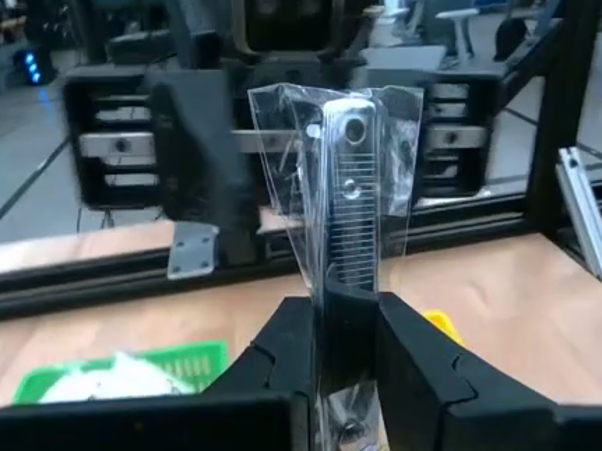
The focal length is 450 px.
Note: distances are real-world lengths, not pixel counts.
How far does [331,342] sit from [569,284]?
44.4 centimetres

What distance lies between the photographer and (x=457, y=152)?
0.670ft

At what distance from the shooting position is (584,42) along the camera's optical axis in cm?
42.9

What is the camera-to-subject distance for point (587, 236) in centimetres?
46.6

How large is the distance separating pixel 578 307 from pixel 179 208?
402 millimetres

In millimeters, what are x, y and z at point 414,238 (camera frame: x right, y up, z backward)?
(130, -14, -518)

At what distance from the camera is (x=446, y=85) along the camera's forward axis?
19.3 cm

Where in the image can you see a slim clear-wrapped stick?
(345, 169)

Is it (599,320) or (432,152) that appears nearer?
(432,152)

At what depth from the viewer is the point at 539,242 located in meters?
0.520

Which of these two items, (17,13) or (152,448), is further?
(17,13)

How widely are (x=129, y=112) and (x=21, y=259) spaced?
496mm

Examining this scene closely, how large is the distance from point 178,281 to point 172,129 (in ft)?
1.143

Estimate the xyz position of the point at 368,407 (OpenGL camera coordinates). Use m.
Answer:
(0.014, -0.039, -0.096)

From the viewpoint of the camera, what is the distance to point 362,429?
96 millimetres

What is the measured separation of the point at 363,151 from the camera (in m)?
0.100

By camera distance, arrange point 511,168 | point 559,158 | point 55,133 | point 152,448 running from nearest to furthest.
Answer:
point 152,448
point 559,158
point 511,168
point 55,133

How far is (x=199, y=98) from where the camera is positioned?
0.505ft
